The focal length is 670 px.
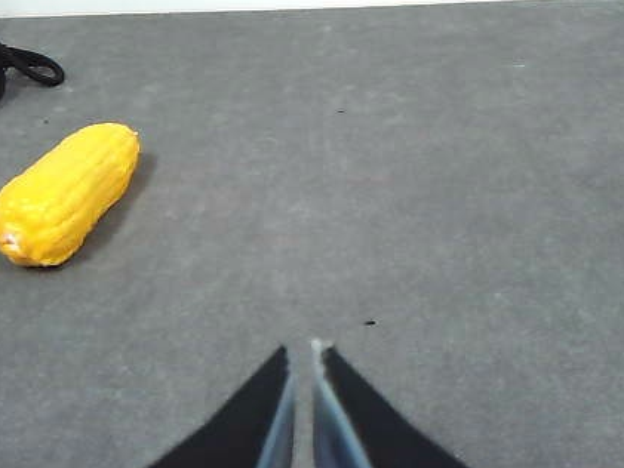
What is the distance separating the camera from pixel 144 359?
0.965 ft

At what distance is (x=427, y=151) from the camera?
448 mm

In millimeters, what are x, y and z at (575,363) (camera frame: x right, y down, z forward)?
(112, 55, 286)

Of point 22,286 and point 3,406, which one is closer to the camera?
point 3,406

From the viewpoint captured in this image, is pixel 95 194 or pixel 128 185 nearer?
pixel 95 194

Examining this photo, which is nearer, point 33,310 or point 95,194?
point 33,310

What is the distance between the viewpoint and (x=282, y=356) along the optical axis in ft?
0.437

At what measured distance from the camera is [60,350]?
0.299 metres

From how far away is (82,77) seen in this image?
1.881ft

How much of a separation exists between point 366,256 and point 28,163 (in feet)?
0.799

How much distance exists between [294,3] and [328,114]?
27.4 cm

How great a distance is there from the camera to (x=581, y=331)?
30.3cm

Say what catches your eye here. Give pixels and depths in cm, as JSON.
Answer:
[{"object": "table", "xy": [537, 175], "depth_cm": 41.7}, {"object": "yellow corn cob", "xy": [62, 193], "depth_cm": 34.2}]

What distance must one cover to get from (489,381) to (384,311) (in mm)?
59

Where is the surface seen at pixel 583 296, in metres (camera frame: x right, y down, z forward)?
(0.130, 0.030, 0.322)

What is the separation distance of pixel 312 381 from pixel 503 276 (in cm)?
11.8

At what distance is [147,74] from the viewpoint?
1.883 ft

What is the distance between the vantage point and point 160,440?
0.847 feet
